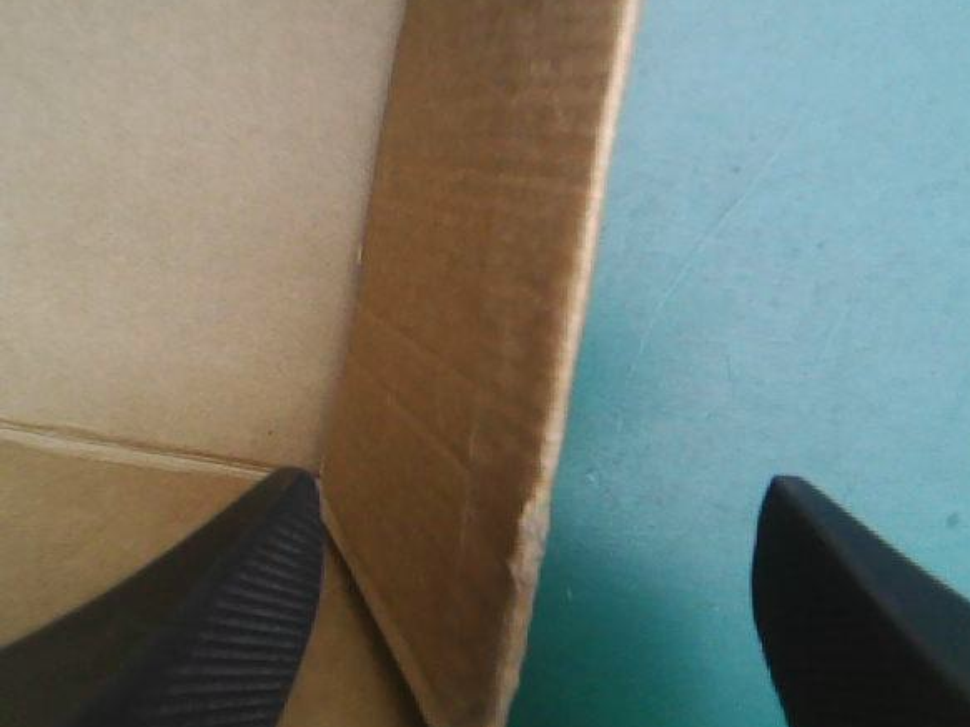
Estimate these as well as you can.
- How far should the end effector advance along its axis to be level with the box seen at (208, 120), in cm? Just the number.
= 10.5
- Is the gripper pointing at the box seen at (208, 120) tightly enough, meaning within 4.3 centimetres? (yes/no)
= No.
